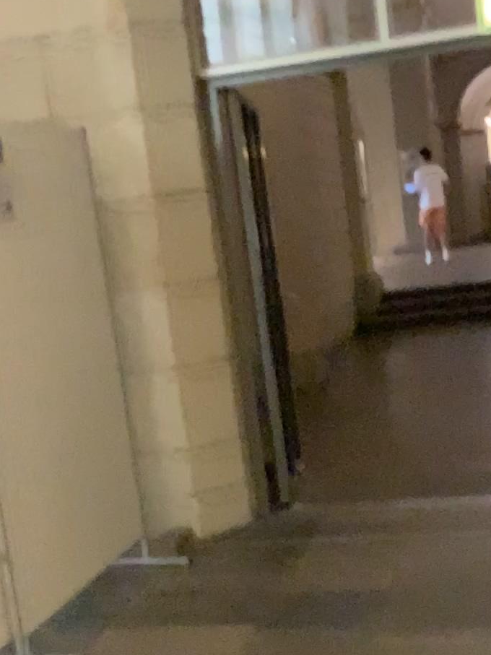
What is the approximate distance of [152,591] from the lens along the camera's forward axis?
4.61 m

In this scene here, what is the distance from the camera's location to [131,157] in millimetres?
5080

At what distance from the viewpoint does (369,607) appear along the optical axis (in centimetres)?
416

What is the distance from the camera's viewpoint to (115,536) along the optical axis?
4.87 meters

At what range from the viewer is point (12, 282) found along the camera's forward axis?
417cm

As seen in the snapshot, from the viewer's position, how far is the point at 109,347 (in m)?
4.99

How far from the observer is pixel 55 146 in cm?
469
